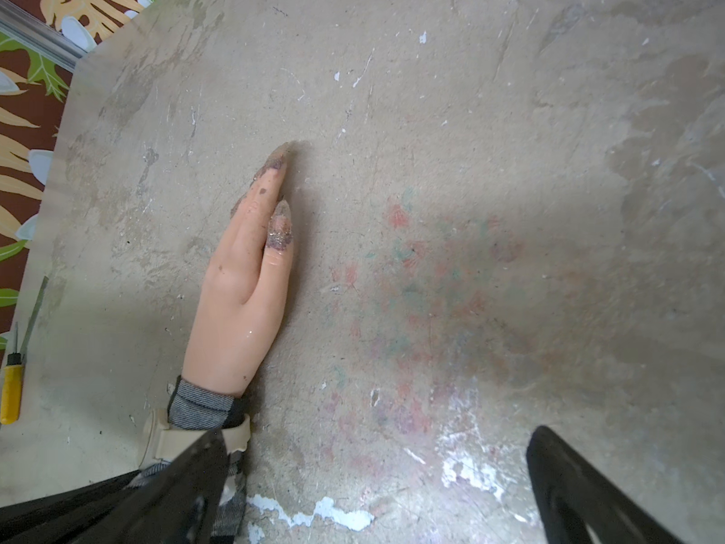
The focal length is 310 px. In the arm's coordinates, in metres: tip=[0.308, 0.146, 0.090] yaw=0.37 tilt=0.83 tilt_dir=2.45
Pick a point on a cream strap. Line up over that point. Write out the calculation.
Cream strap: at (177, 439)
Going straight down, the gripper lands at: (447, 406)
Gap right in the picture ≈ -0.161 m
Gap up in the picture ≈ -0.026 m
Picture right, in the arm's axes = (cos(yaw), sin(yaw)) = (cos(0.37), sin(0.37)) = (0.932, 0.362)
Picture up, in the arm's axes = (-sin(yaw), cos(yaw)) = (-0.362, 0.932)
Move = gap right * picture right + gap up * picture up = -0.161 * (0.932, 0.362) + (-0.026) * (-0.362, 0.932) = (-0.141, -0.083) m
New position = tip + move = (0.308, 0.146) + (-0.141, -0.083) = (0.167, 0.063) m
Distance to move = sqrt((-0.141)^2 + (-0.083)^2) = 0.164 m
Lined up already (within 0.02 m)? 0.164 >= 0.02, so no
